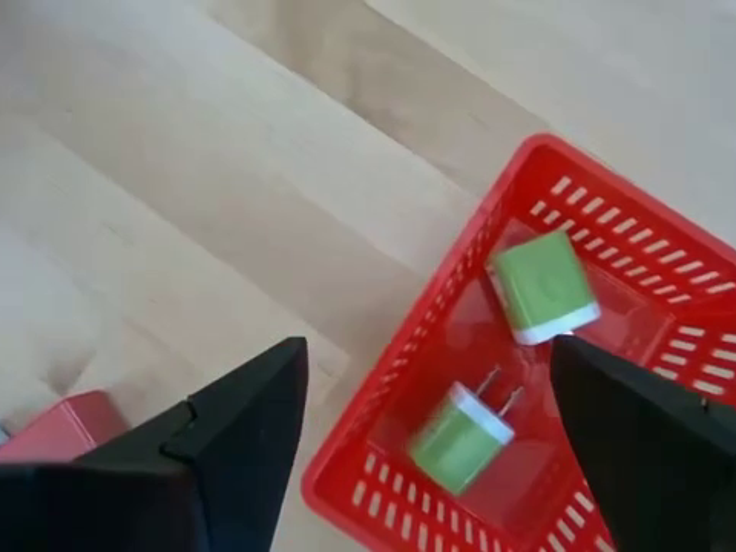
**Question:** Where along the depth axis is the point at (400, 267), counting from the camera?
[A] 15.7 centimetres
[B] 22.8 centimetres
**Answer:** [B]

**Question:** Can you measure the point at (508, 65) to the red bin located at (637, 307)?
[A] 39.8 centimetres
[B] 22.4 centimetres
[C] 12.6 centimetres
**Answer:** [C]

**Question:** So how far away from us is the red bin located at (637, 307) in this picture?
[A] 21.7 centimetres
[B] 10.6 centimetres
**Answer:** [A]

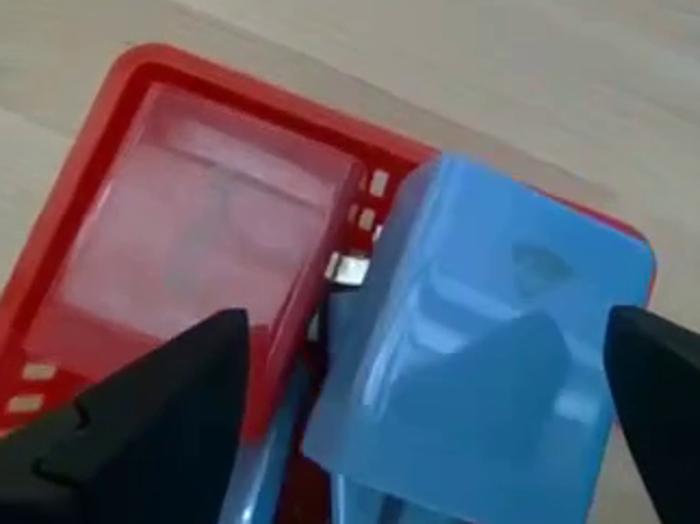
**Question:** Where along the depth axis is the point at (289, 16), counting from the camera?
[A] 86.1 centimetres
[B] 19.6 centimetres
[C] 180.2 centimetres
[D] 41.1 centimetres
**Answer:** [B]

**Question:** Can you measure the point at (94, 427) to the point at (139, 395)?
**Answer:** 0.8 centimetres.

**Question:** So how far away from us is the point at (198, 31) in this picture?
[A] 9.9 centimetres
[B] 19.6 centimetres
[C] 5.0 centimetres
[D] 2.5 centimetres
**Answer:** [B]

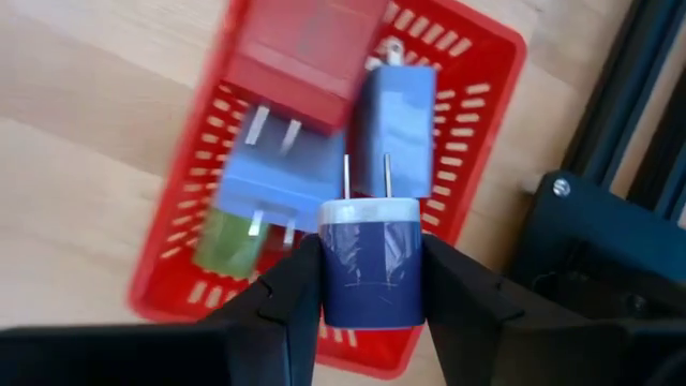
**Question:** Where along the depth axis is the dark blue plug block located at (373, 281), counting from the camera?
[A] 5.8 centimetres
[B] 20.7 centimetres
[C] 13.6 centimetres
[D] 8.9 centimetres
**Answer:** [D]

**Question:** Can you measure the dark blue plug block located at (373, 281) to the point at (326, 284)?
**Answer:** 1.3 centimetres.

**Question:** So how far away from us is the point at (319, 302) in this picture?
[A] 12.6 centimetres
[B] 9.0 centimetres
**Answer:** [B]

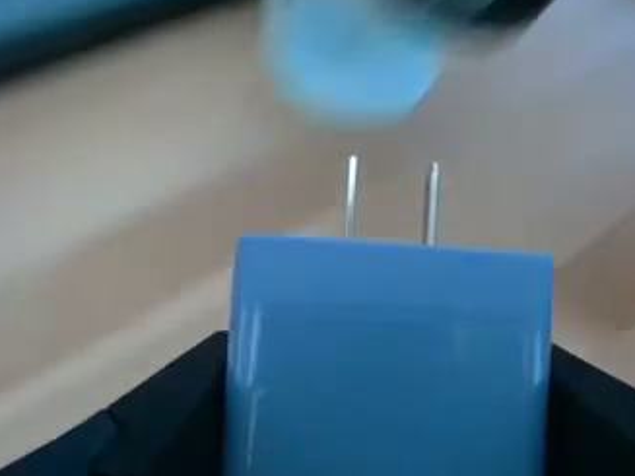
**Question:** Where along the depth axis is the pale blue plug block located at (387, 403), counting from the camera?
[A] 5.1 centimetres
[B] 8.1 centimetres
[C] 3.2 centimetres
**Answer:** [B]

**Question:** Can you measure the point at (418, 473) to the point at (558, 96)?
[A] 38.1 centimetres
[B] 70.7 centimetres
[C] 11.0 centimetres
[D] 20.5 centimetres
**Answer:** [A]

**Question:** So how far away from us is the point at (597, 78) in this picture?
[A] 30.3 centimetres
[B] 60.4 centimetres
[C] 42.8 centimetres
[D] 85.3 centimetres
**Answer:** [C]

